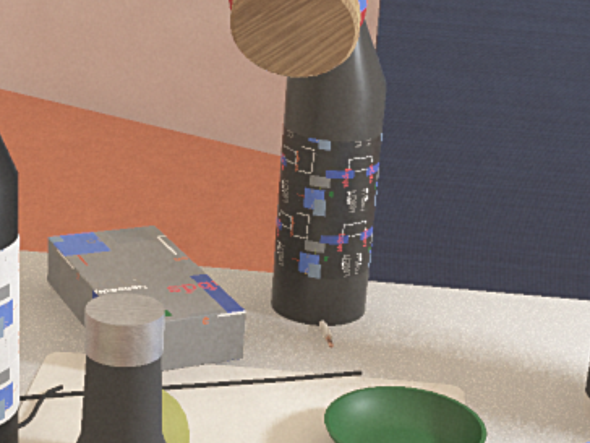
Depth-wise, of point x=433, y=335 and the bowl at x=404, y=430, the nearer is the bowl at x=404, y=430.
The box at x=154, y=273 has a depth from the camera of 105 centimetres.
Of point x=190, y=315 and point x=561, y=185, nearest the camera position is point x=190, y=315.
A string stretched from the bowl at x=404, y=430 to point x=190, y=315 would measure 17 centimetres.
The depth of point x=339, y=240 is 105 centimetres.
